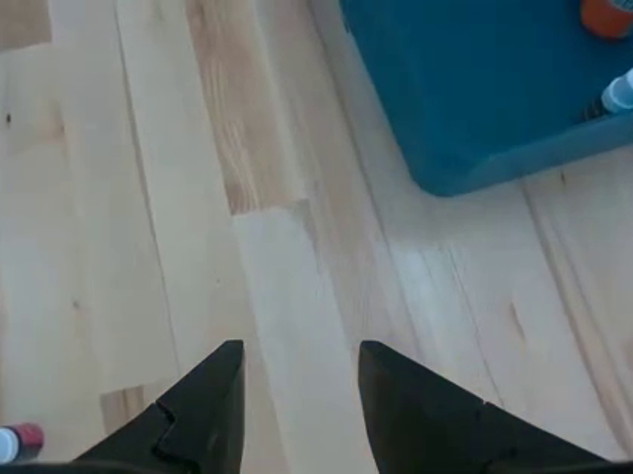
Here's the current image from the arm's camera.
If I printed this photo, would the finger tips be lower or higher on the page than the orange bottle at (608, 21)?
Lower.
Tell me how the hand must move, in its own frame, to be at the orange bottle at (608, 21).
Right by 18.6 centimetres, up by 9.3 centimetres and forward by 20.7 centimetres.
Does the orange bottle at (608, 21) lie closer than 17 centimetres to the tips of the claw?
No.
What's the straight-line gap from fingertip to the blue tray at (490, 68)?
25.7 centimetres.
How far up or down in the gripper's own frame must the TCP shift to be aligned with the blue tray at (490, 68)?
Up by 6.8 centimetres.
